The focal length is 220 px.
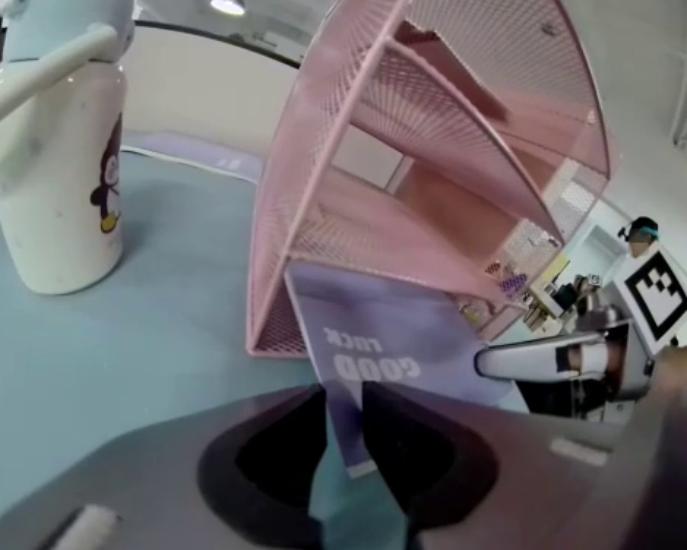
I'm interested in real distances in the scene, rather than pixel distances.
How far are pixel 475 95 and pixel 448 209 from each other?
0.157 m

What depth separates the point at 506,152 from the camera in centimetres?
7.8

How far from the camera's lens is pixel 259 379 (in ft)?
0.380

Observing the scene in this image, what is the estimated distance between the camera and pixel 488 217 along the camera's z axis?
24.4cm

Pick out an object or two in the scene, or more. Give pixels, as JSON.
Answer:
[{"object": "purple notebook", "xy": [407, 344]}, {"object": "white jug", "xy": [54, 126]}]

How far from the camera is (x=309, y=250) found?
89 millimetres

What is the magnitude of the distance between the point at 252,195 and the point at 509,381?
0.386 m

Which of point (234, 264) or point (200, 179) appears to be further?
point (200, 179)

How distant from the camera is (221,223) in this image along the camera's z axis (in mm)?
213

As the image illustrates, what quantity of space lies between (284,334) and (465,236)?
25.4cm

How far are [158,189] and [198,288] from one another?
0.176 m

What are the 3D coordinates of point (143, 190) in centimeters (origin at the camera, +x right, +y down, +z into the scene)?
(-23.1, -9.9, 19.0)

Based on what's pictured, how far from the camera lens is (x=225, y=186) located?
284 millimetres

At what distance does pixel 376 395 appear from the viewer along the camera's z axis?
0.304 ft

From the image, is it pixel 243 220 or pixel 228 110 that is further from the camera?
pixel 228 110

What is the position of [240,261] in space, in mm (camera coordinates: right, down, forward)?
(-92, -13, 185)

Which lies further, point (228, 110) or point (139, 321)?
point (228, 110)

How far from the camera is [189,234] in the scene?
0.177m
